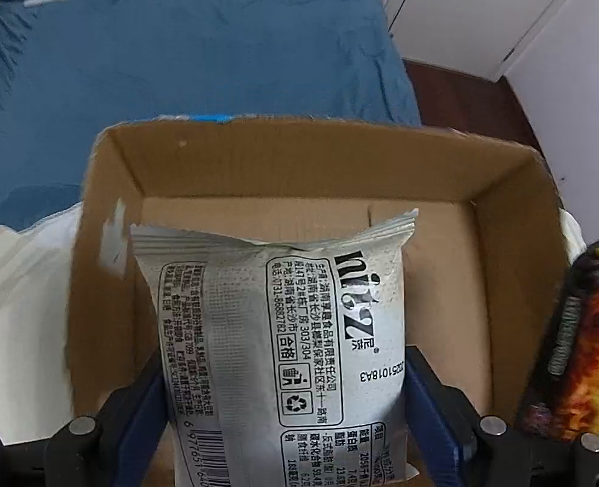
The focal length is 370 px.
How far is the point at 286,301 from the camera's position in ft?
0.322

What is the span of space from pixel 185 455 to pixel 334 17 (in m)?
1.037

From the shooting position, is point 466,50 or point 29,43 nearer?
point 29,43

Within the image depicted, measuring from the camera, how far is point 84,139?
2.017 ft

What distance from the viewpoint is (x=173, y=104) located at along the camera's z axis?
27.07 inches

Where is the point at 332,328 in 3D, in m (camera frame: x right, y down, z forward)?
(0.009, 0.023, 0.098)

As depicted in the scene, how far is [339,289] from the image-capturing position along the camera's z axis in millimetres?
99

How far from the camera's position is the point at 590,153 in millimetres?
1230

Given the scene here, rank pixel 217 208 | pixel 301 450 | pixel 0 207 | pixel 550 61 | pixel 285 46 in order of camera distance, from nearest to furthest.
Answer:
1. pixel 301 450
2. pixel 217 208
3. pixel 0 207
4. pixel 285 46
5. pixel 550 61

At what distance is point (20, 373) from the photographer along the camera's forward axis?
8.29 inches

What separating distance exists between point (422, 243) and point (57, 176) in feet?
2.064

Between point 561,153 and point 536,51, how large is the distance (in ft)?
1.755

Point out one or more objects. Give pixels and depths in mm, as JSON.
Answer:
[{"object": "grey snack packet", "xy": [282, 355], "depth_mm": 96}, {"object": "open cardboard box", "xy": [511, 265], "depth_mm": 272}]

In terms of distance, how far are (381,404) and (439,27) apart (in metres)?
1.696

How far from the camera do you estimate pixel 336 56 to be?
0.822 meters

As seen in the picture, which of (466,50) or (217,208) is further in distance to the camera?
(466,50)

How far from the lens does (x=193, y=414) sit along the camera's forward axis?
0.318 ft

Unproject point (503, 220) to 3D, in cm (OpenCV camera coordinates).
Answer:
(17.2, -1.9, 28.1)
